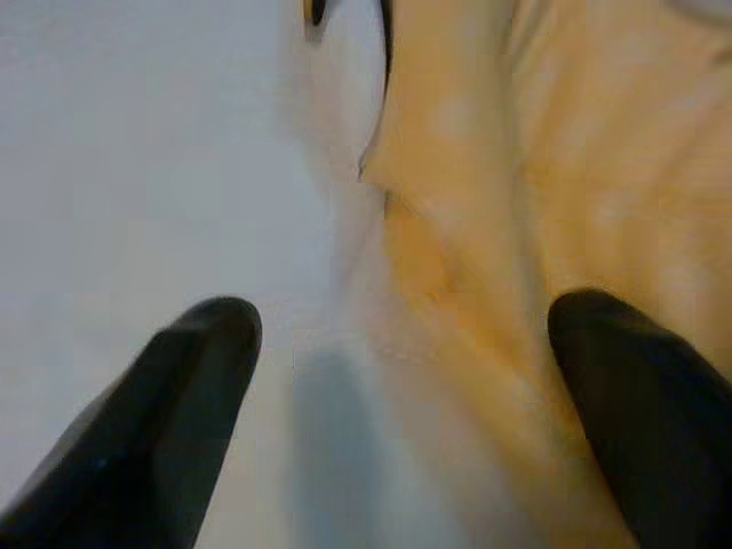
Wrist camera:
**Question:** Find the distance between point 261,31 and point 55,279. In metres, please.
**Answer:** Around 0.181 metres, point to point.

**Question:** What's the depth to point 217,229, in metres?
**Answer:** About 0.200 metres from the camera.

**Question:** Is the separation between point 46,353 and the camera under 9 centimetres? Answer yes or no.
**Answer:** No

